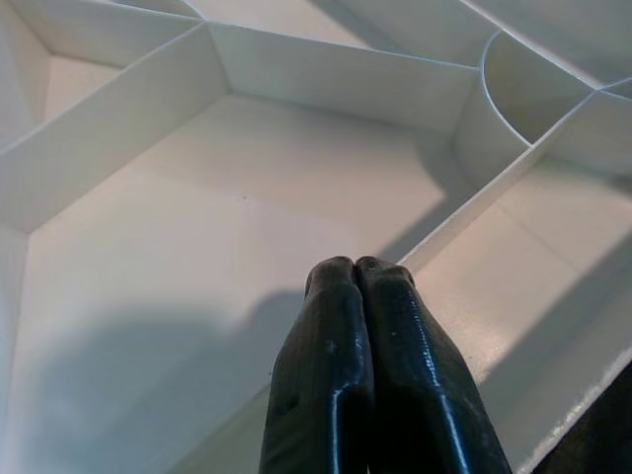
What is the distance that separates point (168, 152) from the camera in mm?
172

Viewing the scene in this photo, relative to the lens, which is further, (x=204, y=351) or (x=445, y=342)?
(x=204, y=351)

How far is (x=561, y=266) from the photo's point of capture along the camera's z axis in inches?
5.10

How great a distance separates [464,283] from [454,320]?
0.042ft

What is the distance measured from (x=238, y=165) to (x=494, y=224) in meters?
0.10

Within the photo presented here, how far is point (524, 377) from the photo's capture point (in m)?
0.11

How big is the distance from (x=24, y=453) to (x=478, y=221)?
0.15 meters

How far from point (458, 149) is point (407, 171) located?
2.2cm

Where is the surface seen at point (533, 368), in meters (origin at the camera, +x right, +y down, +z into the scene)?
(0.060, 0.037, 0.112)

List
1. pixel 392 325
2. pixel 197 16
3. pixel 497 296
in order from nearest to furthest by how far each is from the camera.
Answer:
pixel 392 325
pixel 497 296
pixel 197 16

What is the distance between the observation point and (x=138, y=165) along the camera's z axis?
170 mm

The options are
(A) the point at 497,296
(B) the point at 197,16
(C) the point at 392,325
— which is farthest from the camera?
(B) the point at 197,16

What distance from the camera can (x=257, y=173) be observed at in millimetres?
160

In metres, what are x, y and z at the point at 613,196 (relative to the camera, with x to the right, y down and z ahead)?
(0.102, -0.014, 0.139)

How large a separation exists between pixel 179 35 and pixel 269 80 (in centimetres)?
4.6

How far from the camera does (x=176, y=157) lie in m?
0.17

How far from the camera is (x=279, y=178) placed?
0.517ft

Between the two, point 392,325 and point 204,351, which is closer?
point 392,325

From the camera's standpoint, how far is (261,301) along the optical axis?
132 mm

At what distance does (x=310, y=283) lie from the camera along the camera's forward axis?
92mm

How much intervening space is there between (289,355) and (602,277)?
0.11 m

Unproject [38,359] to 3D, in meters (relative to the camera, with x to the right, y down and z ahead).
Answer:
(-0.093, 0.041, 0.133)

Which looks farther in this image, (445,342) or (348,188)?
(348,188)
